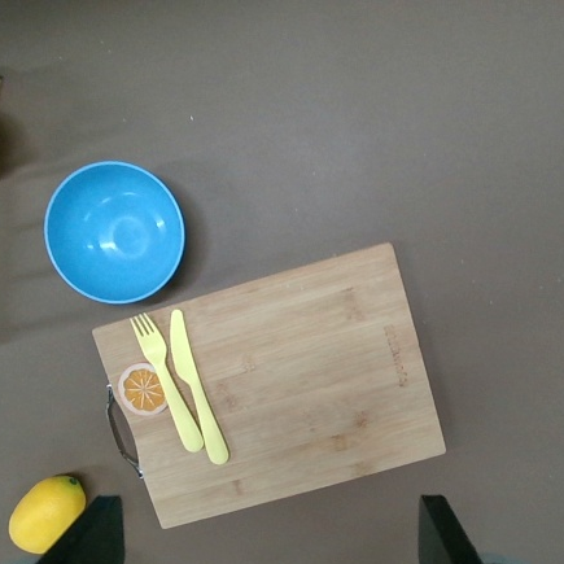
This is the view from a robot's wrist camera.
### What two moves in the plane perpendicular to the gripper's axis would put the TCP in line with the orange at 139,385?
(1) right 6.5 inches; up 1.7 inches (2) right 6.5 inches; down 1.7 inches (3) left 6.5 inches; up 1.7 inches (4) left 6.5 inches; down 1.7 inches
4

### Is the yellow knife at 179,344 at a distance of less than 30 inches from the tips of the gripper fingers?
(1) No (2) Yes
2

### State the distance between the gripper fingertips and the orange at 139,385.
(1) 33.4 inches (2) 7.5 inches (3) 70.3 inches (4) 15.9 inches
4

